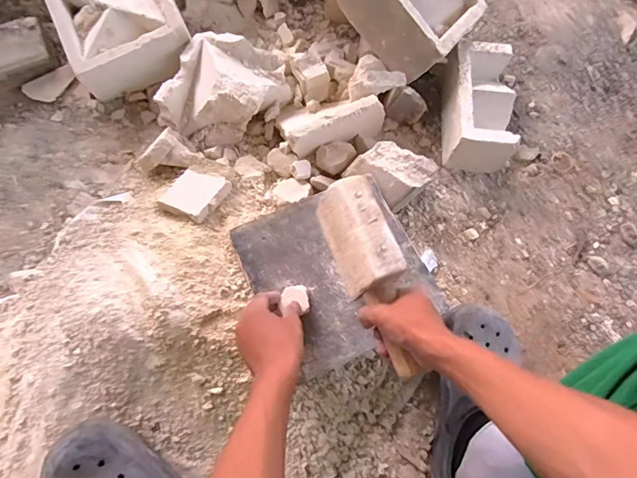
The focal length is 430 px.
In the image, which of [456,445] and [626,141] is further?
[626,141]

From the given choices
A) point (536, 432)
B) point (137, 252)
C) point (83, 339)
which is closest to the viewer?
point (536, 432)

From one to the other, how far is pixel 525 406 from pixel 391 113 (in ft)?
1.845

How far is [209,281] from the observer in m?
0.590

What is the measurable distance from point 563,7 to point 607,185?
412 millimetres

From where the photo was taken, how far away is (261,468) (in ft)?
1.088

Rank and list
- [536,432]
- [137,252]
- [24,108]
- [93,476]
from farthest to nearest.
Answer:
[24,108] > [137,252] > [93,476] > [536,432]

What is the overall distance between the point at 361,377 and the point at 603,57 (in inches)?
31.71

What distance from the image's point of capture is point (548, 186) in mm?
761

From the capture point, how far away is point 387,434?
2.027 ft

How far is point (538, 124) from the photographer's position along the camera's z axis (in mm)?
804

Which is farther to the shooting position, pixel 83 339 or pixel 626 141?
pixel 626 141

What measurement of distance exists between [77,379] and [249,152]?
0.438 metres

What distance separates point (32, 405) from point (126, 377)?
0.130 m

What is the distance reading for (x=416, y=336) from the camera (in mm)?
464

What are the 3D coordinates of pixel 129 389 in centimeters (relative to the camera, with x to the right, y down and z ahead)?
(-24.1, 19.2, 55.1)

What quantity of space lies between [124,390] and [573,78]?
94.7cm

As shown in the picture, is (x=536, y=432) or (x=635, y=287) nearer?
(x=536, y=432)

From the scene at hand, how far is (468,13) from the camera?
0.742 metres

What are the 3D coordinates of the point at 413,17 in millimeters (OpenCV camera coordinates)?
(148, -344, 671)

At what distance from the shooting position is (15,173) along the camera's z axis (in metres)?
0.731

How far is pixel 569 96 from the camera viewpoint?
826mm

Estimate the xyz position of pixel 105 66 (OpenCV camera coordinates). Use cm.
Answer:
(-35.3, -28.6, 71.6)
